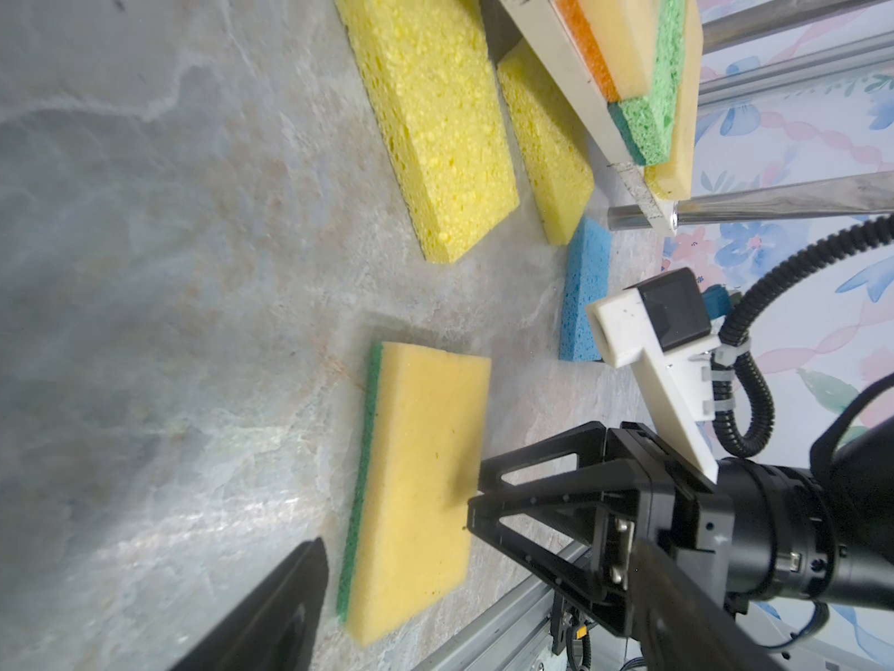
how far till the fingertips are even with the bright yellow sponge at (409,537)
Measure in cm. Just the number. 5.0
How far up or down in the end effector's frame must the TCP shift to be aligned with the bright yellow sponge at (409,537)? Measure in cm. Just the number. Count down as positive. 6.0
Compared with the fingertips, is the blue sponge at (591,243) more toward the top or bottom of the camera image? top
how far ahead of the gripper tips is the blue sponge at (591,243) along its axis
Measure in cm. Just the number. 27.9
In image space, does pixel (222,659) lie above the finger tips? no
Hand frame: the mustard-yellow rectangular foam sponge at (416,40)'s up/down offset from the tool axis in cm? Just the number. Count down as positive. -12.1
